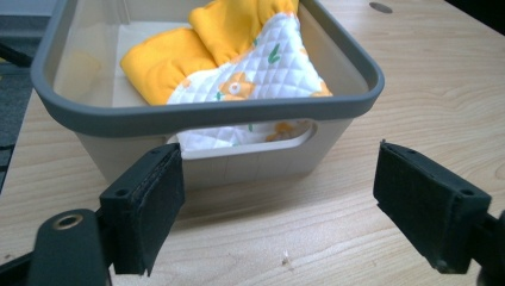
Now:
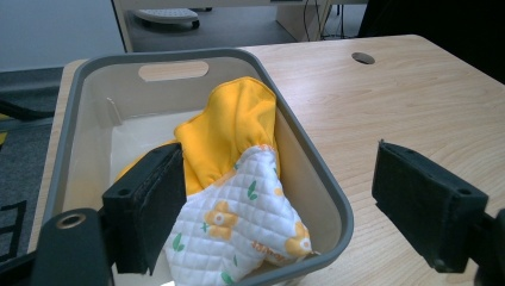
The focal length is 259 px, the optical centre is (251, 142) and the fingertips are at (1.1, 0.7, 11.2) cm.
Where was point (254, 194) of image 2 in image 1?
[276, 57]
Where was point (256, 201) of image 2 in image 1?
[278, 63]
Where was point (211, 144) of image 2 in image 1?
[229, 26]
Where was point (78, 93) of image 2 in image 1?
out of view
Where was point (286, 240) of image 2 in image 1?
[310, 94]
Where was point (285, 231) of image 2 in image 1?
[309, 86]
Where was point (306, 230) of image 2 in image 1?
[329, 91]
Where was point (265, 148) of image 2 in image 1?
[290, 15]
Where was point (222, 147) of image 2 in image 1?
[241, 27]
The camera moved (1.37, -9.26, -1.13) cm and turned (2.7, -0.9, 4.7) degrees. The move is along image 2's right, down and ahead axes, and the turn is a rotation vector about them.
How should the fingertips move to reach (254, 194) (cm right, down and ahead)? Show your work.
Same point in image 1: (276, 57)
Lens distortion: small
Corrected for the turn = (276, 57) rotated by (-2.7, 0.9, -4.7) degrees = (273, 68)
Parallax in y = 68 − 194 = -126 px
Pixels from centre = 68 − 142 = -74 px
Depth = (focal length × move down − pixels from centre × move ahead) ÷ parallax = (259 × (-9.26) − (-74) × (-1.13)) ÷ (-126) = (-2398.34 − 83.62) ÷ (-126) = -2481.96 ÷ (-126) = 19.7 cm
Right of the camera = (x − centre x) × depth ÷ focal length = (254 − 251) × 19.7 ÷ 259 = 0.2 cm
Down from the camera = (y − centre y) × depth ÷ focal length = (194 − 142) × 19.7 ÷ 259 = 4.0 cm
From the fingertips = (right, down, depth) − fingertips = (0.2, 4.0, 19.7) − (1.1, 0.7, 11.2) = (-0.9, 3.3, 8.5) cm
Is that point where the fingertips would close? no
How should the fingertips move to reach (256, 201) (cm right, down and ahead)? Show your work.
Same point in image 1: (278, 63)
Lens distortion: small
Corrected for the turn = (278, 63) rotated by (-2.7, 0.9, -4.7) degrees = (276, 74)
Parallax in y = 74 − 201 = -127 px
Pixels from centre = 74 − 142 = -68 px
Depth = (focal length × move down − pixels from centre × move ahead) ÷ parallax = (259 × (-9.26) − (-68) × (-1.13)) ÷ (-127) = (-2398.34 − 76.84) ÷ (-127) = -2475.18 ÷ (-127) = 19.5 cm
Right of the camera = (x − centre x) × depth ÷ focal length = (256 − 251) × 19.5 ÷ 259 = 0.4 cm
Down from the camera = (y − centre y) × depth ÷ focal length = (201 − 142) × 19.5 ÷ 259 = 4.4 cm
From the fingertips = (right, down, depth) − fingertips = (0.4, 4.4, 19.5) − (1.1, 0.7, 11.2) = (-0.7, 3.7, 8.3) cm
Is that point where the fingertips would close? no
